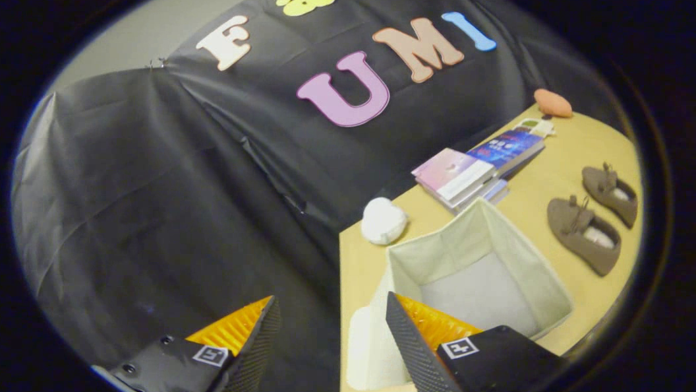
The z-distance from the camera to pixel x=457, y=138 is 82.9 centimeters.
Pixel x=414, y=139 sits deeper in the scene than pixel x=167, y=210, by 39.2 centimeters.
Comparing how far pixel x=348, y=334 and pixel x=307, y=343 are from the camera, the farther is pixel x=307, y=343.
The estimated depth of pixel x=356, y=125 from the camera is 80.7 centimeters.
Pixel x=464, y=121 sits 79.3 centimeters from the camera.
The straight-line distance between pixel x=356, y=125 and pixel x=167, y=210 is 73.2 centimeters.
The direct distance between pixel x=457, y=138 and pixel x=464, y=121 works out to 9.9 centimeters.
